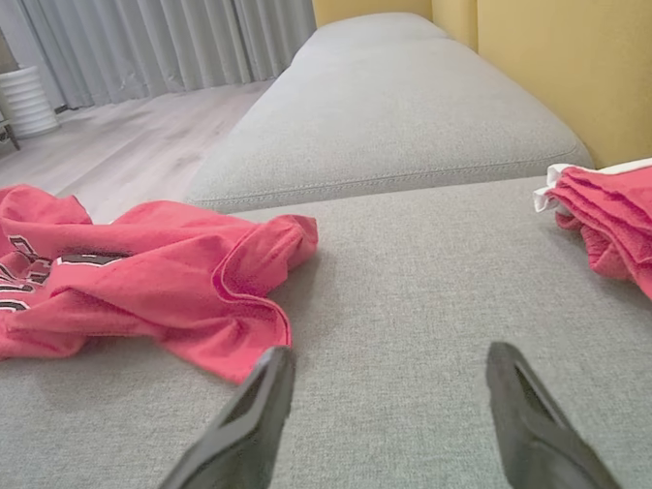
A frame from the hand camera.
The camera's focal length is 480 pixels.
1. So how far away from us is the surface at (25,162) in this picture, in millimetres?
2634 mm.
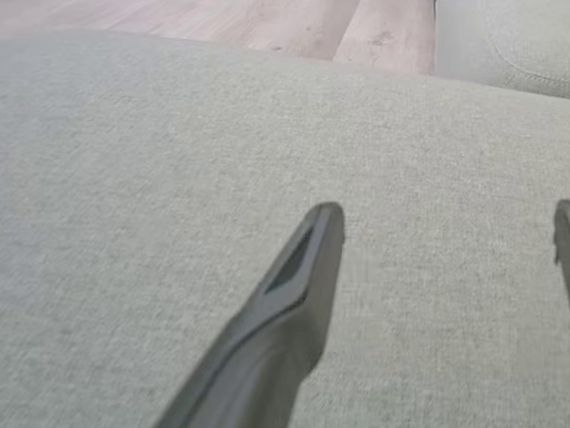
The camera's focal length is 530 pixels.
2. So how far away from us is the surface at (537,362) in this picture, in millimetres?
202 mm.
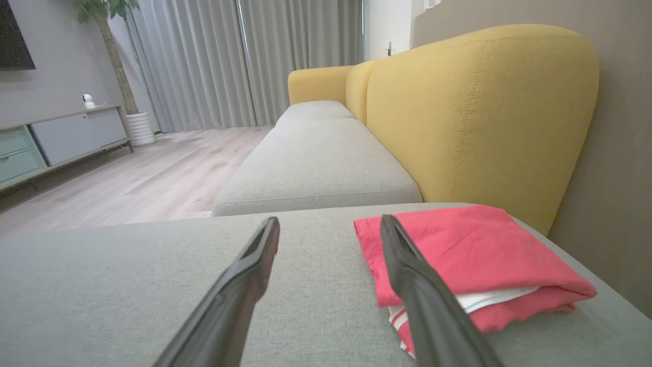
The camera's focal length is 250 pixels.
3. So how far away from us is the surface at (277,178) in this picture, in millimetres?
678 mm.
